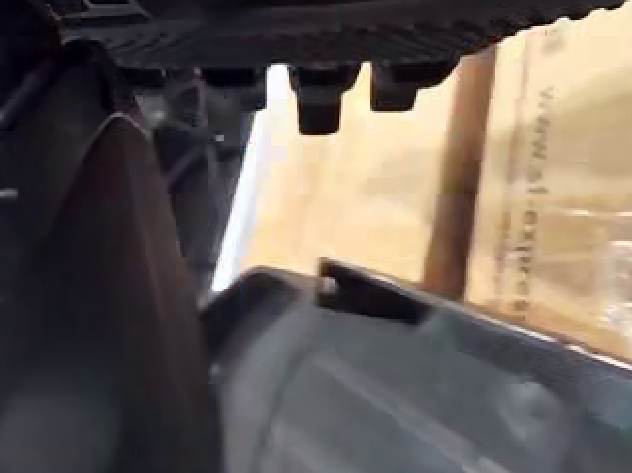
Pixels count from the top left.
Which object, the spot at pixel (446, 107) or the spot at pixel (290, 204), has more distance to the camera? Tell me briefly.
The spot at pixel (290, 204) is further away.
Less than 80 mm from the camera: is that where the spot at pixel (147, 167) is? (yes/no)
yes
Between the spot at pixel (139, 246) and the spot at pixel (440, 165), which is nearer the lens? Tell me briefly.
The spot at pixel (139, 246).
